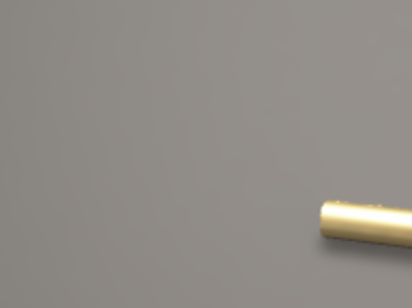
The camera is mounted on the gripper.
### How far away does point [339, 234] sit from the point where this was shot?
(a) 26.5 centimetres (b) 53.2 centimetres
(a) 26.5 centimetres

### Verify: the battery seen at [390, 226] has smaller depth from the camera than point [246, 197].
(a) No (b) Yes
(b) Yes

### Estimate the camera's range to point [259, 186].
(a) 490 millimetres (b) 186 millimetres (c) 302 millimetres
(c) 302 millimetres

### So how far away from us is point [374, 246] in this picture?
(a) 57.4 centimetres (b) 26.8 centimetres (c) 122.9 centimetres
(b) 26.8 centimetres

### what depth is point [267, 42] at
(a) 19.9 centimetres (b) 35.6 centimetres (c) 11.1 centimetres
(b) 35.6 centimetres

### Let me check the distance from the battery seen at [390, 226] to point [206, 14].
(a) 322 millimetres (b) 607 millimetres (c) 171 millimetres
(c) 171 millimetres

